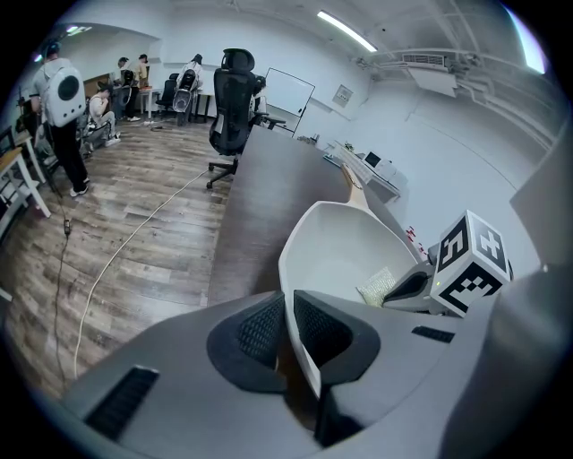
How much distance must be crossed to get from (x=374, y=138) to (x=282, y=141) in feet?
12.048

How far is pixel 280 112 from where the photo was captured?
3.235m

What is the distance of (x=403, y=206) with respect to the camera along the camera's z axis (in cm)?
210.6

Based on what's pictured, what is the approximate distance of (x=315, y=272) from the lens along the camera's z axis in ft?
0.705

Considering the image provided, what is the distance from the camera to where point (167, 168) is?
49.25 inches

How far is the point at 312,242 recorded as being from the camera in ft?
0.704

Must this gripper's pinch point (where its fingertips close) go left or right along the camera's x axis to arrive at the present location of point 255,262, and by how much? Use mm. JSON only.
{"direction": "left", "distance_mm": 56}

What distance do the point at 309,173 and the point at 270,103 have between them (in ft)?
13.353

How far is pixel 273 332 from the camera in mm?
89

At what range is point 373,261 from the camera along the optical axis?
0.261 meters

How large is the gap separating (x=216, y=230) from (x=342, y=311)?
1166 mm

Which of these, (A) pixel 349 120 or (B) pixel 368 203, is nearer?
(B) pixel 368 203

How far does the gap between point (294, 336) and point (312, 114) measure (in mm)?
4914

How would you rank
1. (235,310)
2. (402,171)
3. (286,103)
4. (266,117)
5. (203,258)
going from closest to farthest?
(235,310)
(203,258)
(266,117)
(402,171)
(286,103)

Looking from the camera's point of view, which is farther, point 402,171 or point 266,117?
point 402,171

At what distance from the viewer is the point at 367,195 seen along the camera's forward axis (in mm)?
676

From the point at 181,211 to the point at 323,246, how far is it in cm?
128.4

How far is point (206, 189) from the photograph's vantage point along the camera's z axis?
1.297m

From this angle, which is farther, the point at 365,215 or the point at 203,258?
the point at 203,258

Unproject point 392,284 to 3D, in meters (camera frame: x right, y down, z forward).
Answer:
(0.213, 0.118, 0.223)

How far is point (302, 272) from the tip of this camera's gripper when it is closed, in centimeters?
7.9

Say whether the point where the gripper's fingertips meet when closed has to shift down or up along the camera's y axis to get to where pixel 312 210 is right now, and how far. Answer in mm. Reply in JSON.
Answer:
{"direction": "up", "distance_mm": 75}

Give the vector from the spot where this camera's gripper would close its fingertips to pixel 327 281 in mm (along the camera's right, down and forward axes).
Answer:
(59, 39, 106)

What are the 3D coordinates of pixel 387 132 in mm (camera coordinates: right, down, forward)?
(2484, -2366, 2518)

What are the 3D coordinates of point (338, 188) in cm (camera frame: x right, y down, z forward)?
(22.0, -16.4, 55.1)

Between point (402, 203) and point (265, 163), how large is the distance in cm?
285.3

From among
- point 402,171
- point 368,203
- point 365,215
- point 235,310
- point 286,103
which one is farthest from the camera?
point 286,103
